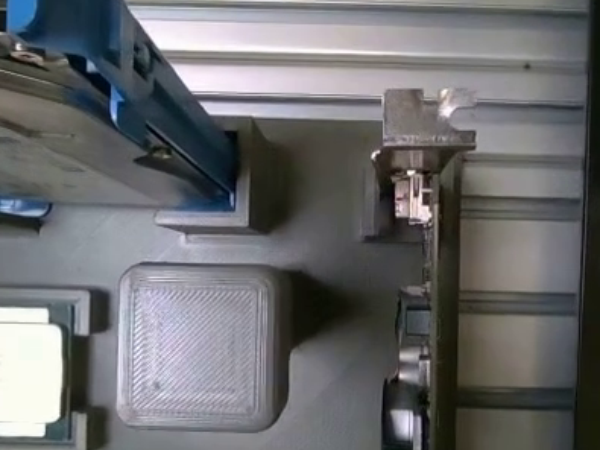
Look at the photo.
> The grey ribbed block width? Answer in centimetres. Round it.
3
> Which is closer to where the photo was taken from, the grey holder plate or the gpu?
gpu
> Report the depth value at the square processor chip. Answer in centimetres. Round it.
22
